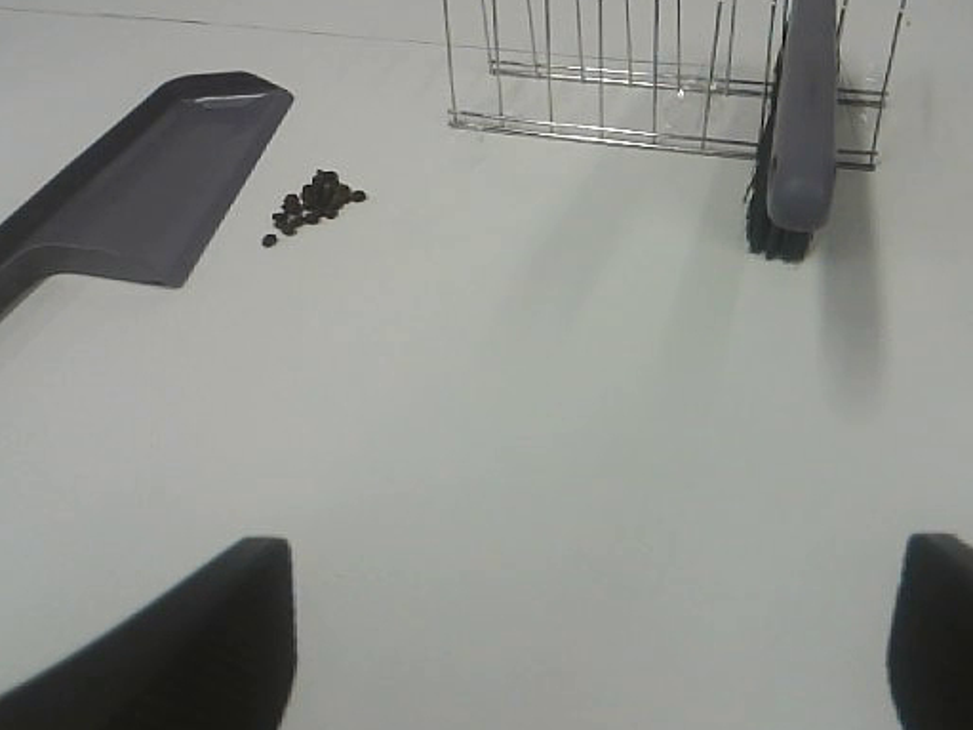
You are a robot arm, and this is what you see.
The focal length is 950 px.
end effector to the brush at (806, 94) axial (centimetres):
37.9
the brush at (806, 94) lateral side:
right
